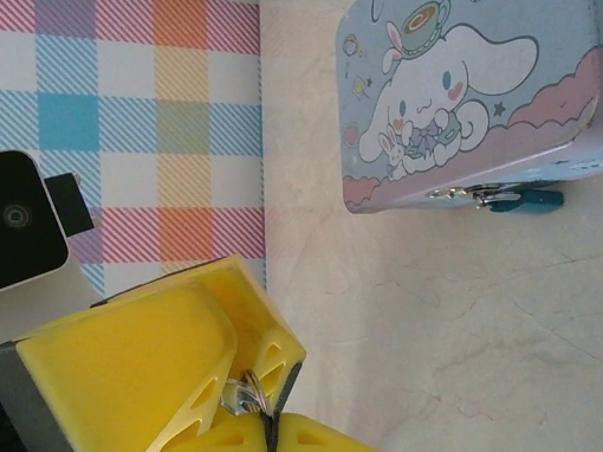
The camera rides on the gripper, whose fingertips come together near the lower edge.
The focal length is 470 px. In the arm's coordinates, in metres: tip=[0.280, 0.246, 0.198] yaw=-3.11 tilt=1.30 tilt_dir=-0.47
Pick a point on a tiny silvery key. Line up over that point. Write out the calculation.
Tiny silvery key: pixel (244, 394)
Going straight down, the gripper lands at: (271, 440)
Gap right in the image ≈ -0.005 m
Gap up in the image ≈ 0.009 m
Image right, in the arm's axes = (cos(yaw), sin(yaw)) = (cos(-3.11), sin(-3.11)) = (-1.000, -0.032)
Image up, in the arm's axes = (-sin(yaw), cos(yaw)) = (0.032, -1.000)
Move = gap right · image right + gap up · image up = -0.005 · (-1.000, -0.032) + 0.009 · (0.032, -1.000) = (0.005, -0.009) m
New position = tip + move = (0.280, 0.246) + (0.005, -0.009) = (0.285, 0.237) m
Distance to move = √(0.005² + (-0.009)²) = 0.010 m
Lined up already (within 0.02 m)? 0.010 < 0.02, so yes
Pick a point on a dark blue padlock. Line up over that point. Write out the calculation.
Dark blue padlock: pixel (526, 198)
Going straight down, the gripper lands at: (271, 440)
Gap right in the image ≈ -0.093 m (measured parallel to the ground, though from here the point appears right of the landing spot)
Gap up in the image ≈ 0.070 m
Image right, in the arm's axes = (cos(yaw), sin(yaw)) = (cos(-3.11), sin(-3.11)) = (-1.000, -0.032)
Image up, in the arm's axes = (-sin(yaw), cos(yaw)) = (0.032, -1.000)
Move = gap right · image right + gap up · image up = -0.093 · (-1.000, -0.032) + 0.070 · (0.032, -1.000) = (0.095, -0.067) m
New position = tip + move = (0.280, 0.246) + (0.095, -0.067) = (0.375, 0.179) m
Distance to move = √(0.095² + (-0.067)²) = 0.116 m
Lined up already (within 0.02 m)? 0.116 ≥ 0.02, so no
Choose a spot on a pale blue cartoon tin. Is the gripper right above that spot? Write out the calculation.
Pale blue cartoon tin: pixel (482, 86)
Going straight down, the gripper lands at: (271, 440)
Gap right in the image ≈ -0.063 m (measured parallel to the ground, though from here the point appears right of the landing spot)
Gap up in the image ≈ 0.108 m
Image right, in the arm's axes = (cos(yaw), sin(yaw)) = (cos(-3.11), sin(-3.11)) = (-1.000, -0.032)
Image up, in the arm's axes = (-sin(yaw), cos(yaw)) = (0.032, -1.000)
Move = gap right · image right + gap up · image up = -0.063 · (-1.000, -0.032) + 0.108 · (0.032, -1.000) = (0.066, -0.106) m
New position = tip + move = (0.280, 0.246) + (0.066, -0.106) = (0.346, 0.140) m
Distance to move = √(0.066² + (-0.106)²) = 0.125 m
Lined up (within 0.02 m)? 0.125 ≥ 0.02, so no
